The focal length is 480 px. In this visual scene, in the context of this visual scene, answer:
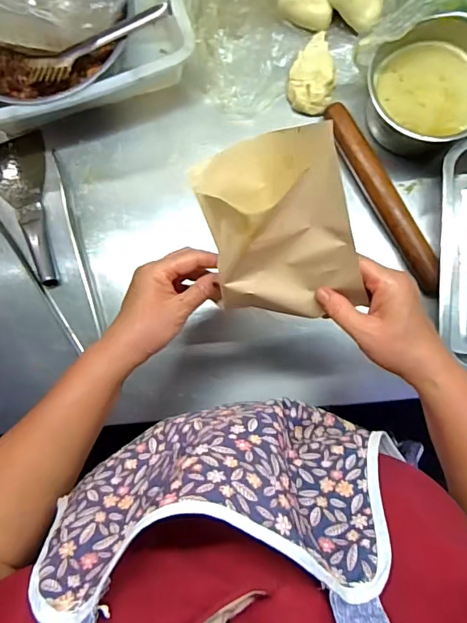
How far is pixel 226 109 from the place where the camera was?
63.9 centimetres

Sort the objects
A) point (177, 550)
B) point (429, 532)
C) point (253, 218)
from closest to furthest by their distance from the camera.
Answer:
point (177, 550), point (429, 532), point (253, 218)

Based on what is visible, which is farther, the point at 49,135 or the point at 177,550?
the point at 49,135

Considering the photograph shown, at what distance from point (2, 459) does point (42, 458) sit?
0.103ft

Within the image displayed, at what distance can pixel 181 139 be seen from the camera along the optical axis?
670 millimetres

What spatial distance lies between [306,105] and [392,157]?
137 millimetres

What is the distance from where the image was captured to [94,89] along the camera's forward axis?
56.5cm

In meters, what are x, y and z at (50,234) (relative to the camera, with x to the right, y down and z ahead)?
(-0.246, -0.104, 0.641)

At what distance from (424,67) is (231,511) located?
0.597m

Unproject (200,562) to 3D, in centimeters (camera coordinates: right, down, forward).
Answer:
(-1.8, 13.9, 26.4)

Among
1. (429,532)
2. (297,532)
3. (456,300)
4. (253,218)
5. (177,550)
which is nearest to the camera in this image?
(297,532)

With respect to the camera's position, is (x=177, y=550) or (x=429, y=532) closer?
(x=177, y=550)

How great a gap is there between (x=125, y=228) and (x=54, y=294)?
129mm

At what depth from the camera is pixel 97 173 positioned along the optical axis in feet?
2.140

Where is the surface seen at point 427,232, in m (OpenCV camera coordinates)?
(0.259, -0.105, 0.634)

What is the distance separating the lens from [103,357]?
16.60 inches

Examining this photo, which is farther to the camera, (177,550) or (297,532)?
(177,550)

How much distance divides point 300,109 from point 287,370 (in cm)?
35.5

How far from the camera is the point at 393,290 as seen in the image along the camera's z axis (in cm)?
38.5

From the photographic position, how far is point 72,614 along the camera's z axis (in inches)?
9.19

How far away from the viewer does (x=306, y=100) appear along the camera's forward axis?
0.630 m

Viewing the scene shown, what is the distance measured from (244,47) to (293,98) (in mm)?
97

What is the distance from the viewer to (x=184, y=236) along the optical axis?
630mm
